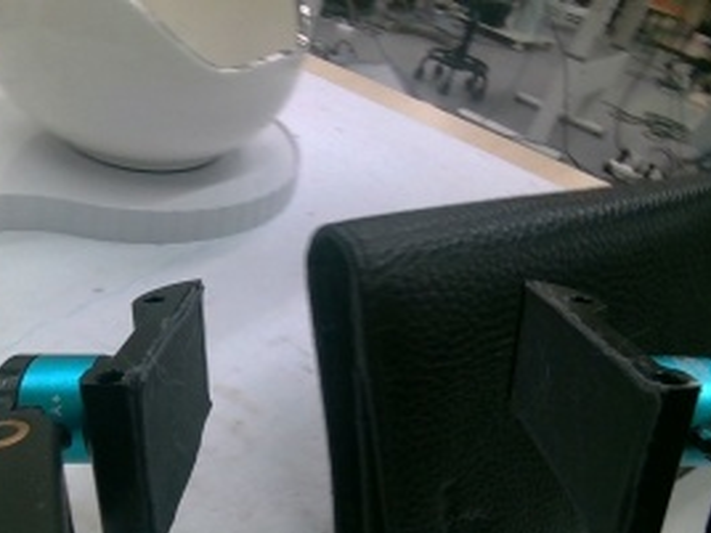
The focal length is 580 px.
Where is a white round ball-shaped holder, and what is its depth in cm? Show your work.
Position in the image: (152, 78)
Edge pixels: (3, 84), (293, 84)
Span in pixels = 293 - 3 = 290 px
Physical span ≈ 10.9 cm
Distance = focal length * physical span / span in pixels = 580 * 10.9 / 290 = 21.8 cm
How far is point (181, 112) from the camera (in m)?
0.21
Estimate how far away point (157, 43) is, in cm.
19.0
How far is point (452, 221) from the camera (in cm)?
10.7
